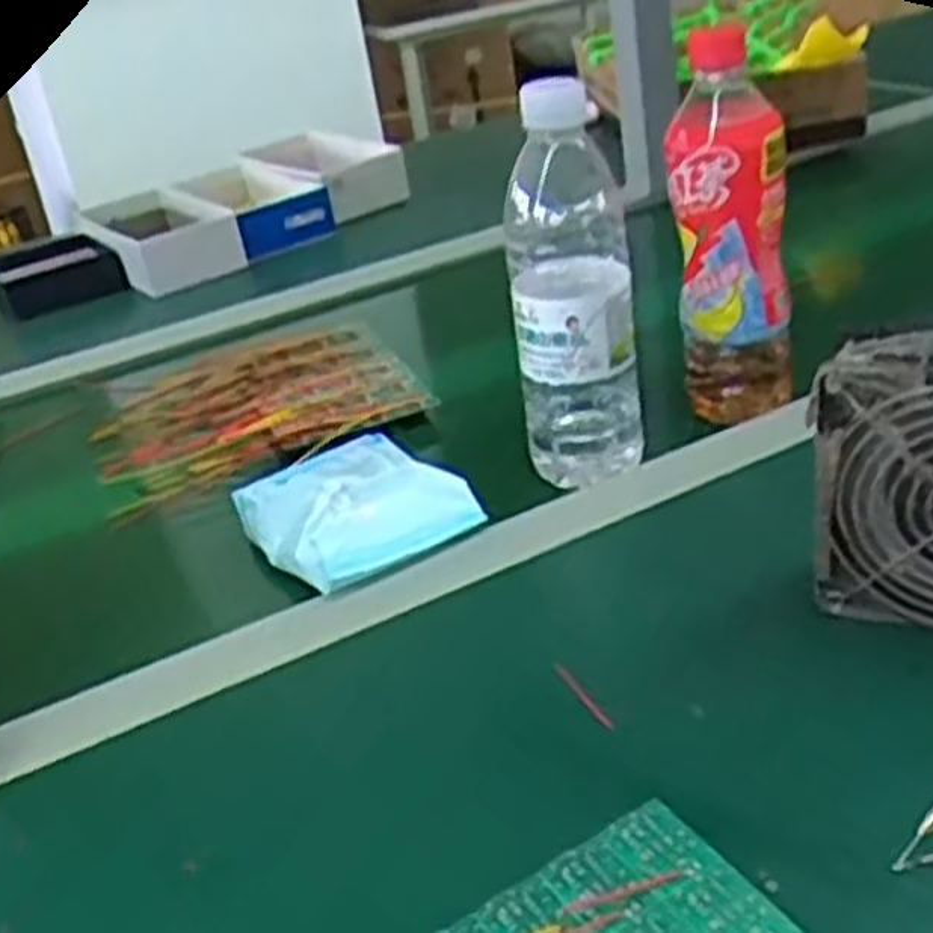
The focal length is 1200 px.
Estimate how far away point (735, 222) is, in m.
0.65
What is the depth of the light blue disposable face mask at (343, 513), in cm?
62.5
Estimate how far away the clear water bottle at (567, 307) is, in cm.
63.4
